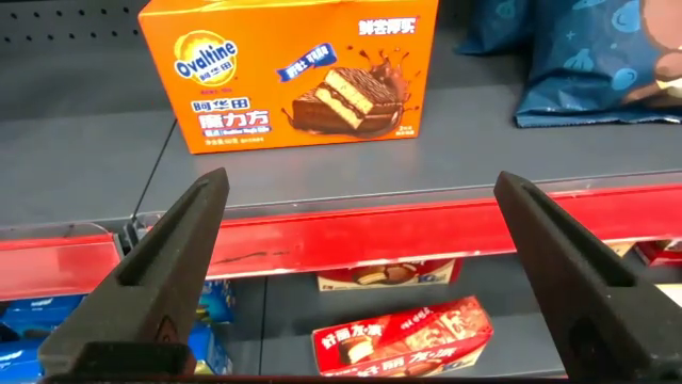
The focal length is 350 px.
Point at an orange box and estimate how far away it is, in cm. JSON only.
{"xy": [289, 75], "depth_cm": 22.4}
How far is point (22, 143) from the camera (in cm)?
28.3
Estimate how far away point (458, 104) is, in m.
0.30
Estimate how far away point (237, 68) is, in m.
0.22
